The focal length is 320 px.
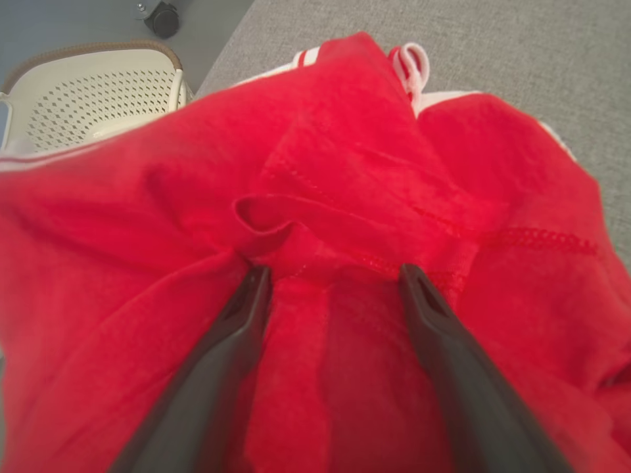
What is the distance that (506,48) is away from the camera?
0.15m

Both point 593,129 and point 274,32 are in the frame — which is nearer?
point 593,129

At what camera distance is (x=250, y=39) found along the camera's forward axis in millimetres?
183

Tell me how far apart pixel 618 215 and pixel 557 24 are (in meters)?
0.10

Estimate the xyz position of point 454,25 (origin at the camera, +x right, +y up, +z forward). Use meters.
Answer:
(0.071, 0.108, 0.162)

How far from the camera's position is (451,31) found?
16.1cm

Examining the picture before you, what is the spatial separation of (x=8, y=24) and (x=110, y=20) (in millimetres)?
255

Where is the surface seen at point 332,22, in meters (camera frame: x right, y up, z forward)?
(0.009, 0.114, 0.174)

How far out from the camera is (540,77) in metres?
0.14

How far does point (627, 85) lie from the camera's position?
0.14 m

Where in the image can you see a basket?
[84, 98]

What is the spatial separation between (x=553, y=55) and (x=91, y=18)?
91.5 cm

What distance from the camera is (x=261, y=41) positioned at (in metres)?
0.18

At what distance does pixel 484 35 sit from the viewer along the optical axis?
0.516ft

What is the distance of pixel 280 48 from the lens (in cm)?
17.5

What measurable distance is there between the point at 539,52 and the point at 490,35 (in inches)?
1.00
